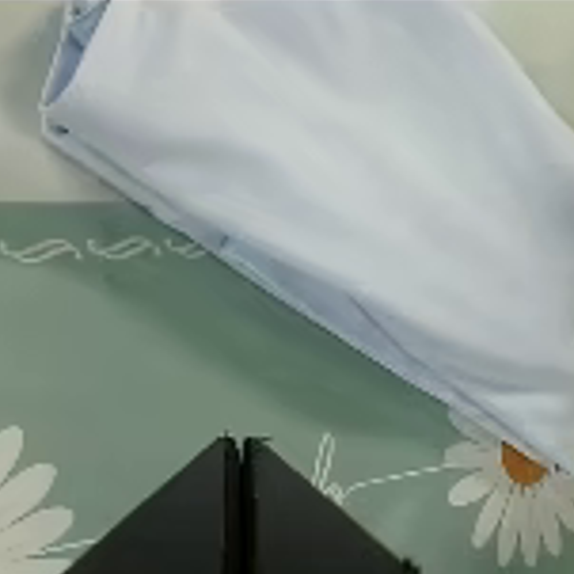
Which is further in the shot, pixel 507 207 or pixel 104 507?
pixel 507 207

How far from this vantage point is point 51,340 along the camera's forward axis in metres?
0.343

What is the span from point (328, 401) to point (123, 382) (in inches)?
4.00

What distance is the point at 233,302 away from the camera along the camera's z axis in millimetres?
391

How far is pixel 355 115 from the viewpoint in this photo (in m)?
0.436

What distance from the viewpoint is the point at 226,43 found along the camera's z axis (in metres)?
0.398

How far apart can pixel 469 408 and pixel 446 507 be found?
51 millimetres

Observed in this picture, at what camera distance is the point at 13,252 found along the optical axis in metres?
0.339

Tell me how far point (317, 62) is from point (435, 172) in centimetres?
8.4

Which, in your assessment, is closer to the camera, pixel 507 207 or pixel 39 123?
pixel 39 123

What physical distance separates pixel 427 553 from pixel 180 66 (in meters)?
0.254

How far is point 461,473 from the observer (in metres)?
0.457

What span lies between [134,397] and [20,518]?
64 mm

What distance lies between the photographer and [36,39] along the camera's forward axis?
350 mm

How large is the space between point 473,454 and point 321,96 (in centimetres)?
19.3

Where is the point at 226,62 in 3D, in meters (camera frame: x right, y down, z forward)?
(-0.026, -0.097, 0.397)

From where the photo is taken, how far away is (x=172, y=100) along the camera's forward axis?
382 mm

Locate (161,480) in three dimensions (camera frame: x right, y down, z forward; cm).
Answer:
(-5.0, 7.8, 36.3)

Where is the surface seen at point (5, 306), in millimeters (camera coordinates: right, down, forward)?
(-104, 7, 335)

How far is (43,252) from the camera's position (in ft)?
1.133
